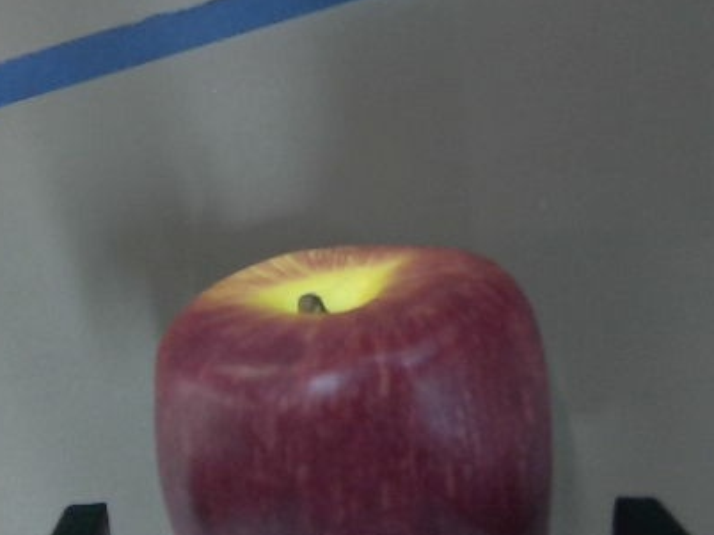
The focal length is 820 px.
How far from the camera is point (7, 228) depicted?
0.608 ft

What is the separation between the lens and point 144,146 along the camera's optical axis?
7.11 inches

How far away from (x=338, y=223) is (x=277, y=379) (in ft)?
0.142

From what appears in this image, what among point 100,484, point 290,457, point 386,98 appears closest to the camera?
point 290,457

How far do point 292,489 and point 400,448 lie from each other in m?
0.021

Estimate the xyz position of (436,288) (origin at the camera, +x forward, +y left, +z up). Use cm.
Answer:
(16.6, -1.6, -0.4)

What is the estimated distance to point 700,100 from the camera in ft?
0.583

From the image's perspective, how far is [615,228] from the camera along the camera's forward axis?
183 millimetres

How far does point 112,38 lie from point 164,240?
0.046 metres

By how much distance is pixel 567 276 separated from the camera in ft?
0.608

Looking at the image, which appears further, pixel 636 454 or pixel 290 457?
pixel 636 454

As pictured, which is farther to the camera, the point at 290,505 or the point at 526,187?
the point at 526,187

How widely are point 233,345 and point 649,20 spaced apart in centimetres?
10.9

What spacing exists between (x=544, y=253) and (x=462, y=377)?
42mm

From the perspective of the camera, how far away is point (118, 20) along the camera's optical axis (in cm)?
17.5

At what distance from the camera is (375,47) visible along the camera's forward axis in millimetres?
176

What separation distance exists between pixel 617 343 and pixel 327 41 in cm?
9.2

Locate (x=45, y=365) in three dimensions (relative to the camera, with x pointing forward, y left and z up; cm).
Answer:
(19.2, 7.4, -2.3)

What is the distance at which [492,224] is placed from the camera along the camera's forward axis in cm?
18.3

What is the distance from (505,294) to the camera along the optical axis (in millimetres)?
173

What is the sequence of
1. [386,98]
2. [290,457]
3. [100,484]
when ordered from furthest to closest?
[100,484], [386,98], [290,457]

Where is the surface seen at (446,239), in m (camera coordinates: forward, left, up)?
(0.183, -0.020, 0.006)
